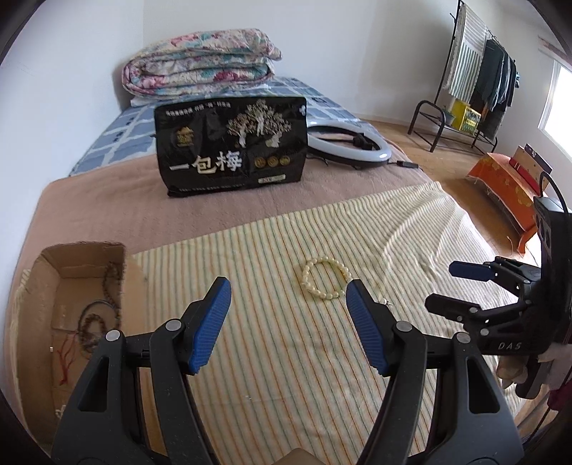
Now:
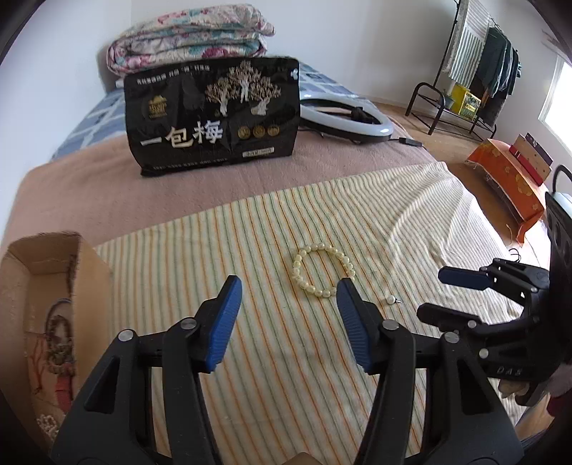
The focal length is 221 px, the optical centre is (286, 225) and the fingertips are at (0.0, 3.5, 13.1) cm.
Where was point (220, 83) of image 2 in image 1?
[239, 118]
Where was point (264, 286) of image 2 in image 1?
[279, 289]
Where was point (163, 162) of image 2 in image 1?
[188, 185]
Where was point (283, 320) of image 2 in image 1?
[294, 317]
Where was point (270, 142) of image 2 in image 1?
[282, 170]
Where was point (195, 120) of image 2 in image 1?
[218, 150]
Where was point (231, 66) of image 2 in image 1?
[248, 104]
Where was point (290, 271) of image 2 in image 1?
[300, 278]
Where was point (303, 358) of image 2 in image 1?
[310, 347]
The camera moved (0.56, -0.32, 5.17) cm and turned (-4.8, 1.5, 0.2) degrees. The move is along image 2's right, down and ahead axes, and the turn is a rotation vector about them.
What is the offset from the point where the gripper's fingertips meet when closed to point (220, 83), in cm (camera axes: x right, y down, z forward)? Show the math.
Same point in image 1: (239, 118)
Lens distortion: too large to triangulate
Depth by eye ~ 22.6 cm
Right of the camera ~ -8.3 cm
Down from the camera ~ -17.8 cm
Offset = (right, down, depth) - fingertips = (-8.3, -17.8, 22.6) - (0.0, 3.5, 13.1) = (-8.3, -21.3, 9.5) cm
Between the fingers? no
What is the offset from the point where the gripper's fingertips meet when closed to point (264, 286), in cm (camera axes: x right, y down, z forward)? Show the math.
Same point in image 1: (279, 289)
Lens distortion: too large to triangulate
Depth by eye ~ 19.4 cm
Right of the camera ~ -2.0 cm
Down from the camera ~ 5.5 cm
Offset = (right, down, depth) - fingertips = (-2.0, 5.5, 19.4) - (0.0, 3.5, 13.1) = (-2.0, 2.0, 6.3) cm
Between the fingers? no
